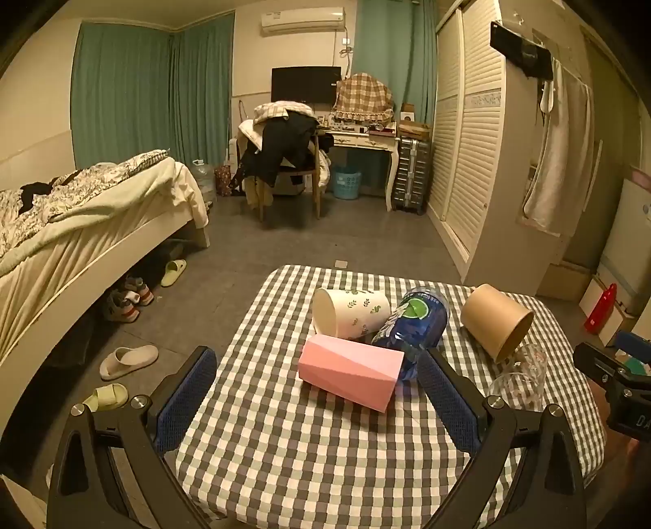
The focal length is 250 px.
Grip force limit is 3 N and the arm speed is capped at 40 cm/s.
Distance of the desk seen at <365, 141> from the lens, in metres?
1.974 metres
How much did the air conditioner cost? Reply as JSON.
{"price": null, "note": "can't tell from the photo"}
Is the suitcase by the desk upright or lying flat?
Standing upright
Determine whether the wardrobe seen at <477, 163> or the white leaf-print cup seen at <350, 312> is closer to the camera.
the white leaf-print cup
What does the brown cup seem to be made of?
The brown cup seems to be made of paper.
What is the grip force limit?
The grip force limit is 3 N.
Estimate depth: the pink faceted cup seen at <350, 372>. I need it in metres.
0.217 metres
